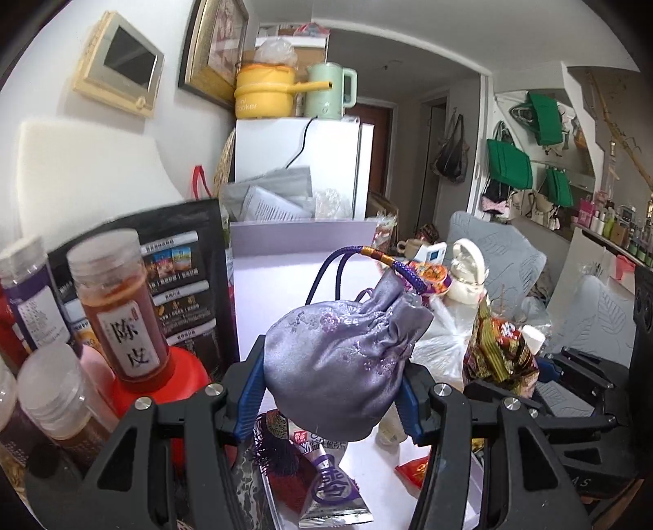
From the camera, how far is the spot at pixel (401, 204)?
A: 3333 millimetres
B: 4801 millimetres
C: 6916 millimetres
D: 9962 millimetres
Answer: A: 3333 millimetres
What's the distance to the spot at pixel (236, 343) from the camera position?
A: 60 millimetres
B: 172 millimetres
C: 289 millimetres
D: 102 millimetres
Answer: C: 289 millimetres
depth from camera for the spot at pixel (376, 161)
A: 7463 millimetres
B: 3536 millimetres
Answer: B: 3536 millimetres
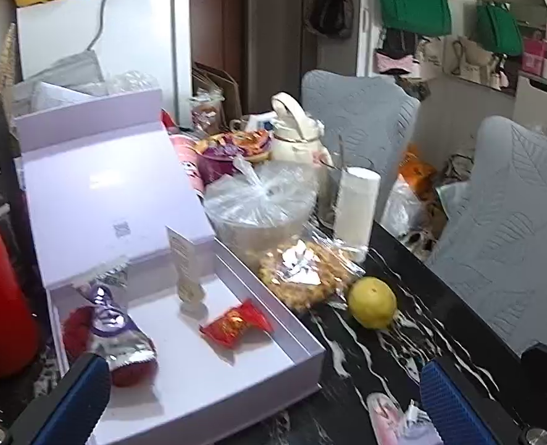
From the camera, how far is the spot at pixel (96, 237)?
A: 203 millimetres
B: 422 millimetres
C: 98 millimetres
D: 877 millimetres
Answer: B: 422 millimetres
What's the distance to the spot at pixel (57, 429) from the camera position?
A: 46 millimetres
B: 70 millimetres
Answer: B: 70 millimetres
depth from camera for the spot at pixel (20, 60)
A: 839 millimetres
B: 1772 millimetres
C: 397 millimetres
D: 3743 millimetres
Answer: A: 839 millimetres
